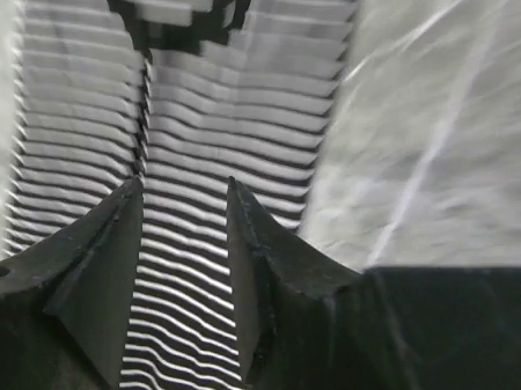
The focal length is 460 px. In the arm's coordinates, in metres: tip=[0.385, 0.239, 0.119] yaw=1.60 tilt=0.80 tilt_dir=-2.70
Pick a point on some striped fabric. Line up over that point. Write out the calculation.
Striped fabric: at (240, 109)
Where the gripper would land: (269, 139)
Gap right in the image ≈ -0.017 m
Gap up in the image ≈ 0.015 m
Image right, in the arm's axes = (cos(yaw), sin(yaw)) = (cos(1.60), sin(1.60)) = (-0.029, 1.000)
Image up, in the arm's axes = (-sin(yaw), cos(yaw)) = (-1.000, -0.029)
Move = gap right × image right + gap up × image up = -0.017 × (-0.029, 1.000) + 0.015 × (-1.000, -0.029) = (-0.015, -0.017) m
Target = tip + move = (0.385, 0.239) + (-0.015, -0.017) = (0.370, 0.222) m
Distance to move = √((-0.015)² + (-0.017)²) = 0.023 m
Lined up before moving (within 0.02 m)? 0.023 ≥ 0.02, so no
